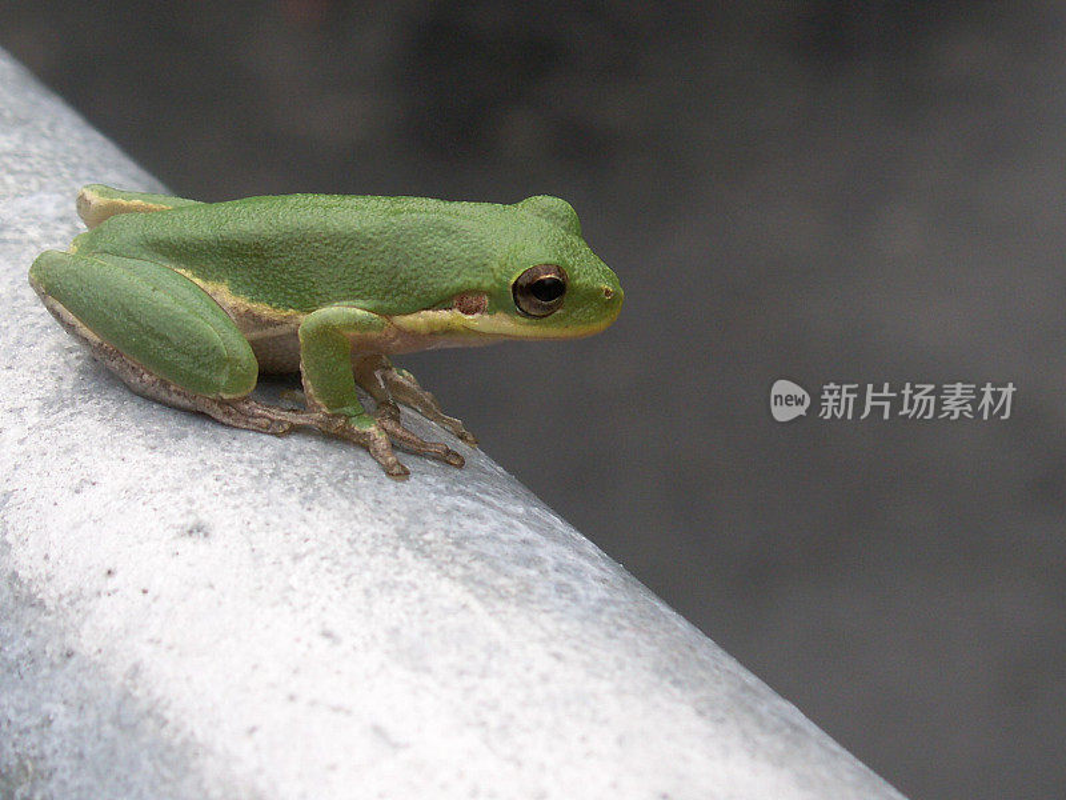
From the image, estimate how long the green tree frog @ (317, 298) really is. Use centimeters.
~4.3 centimeters.
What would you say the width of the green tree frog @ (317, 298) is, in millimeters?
~17 millimeters.
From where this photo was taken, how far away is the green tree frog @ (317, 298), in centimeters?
~12.6 centimeters.
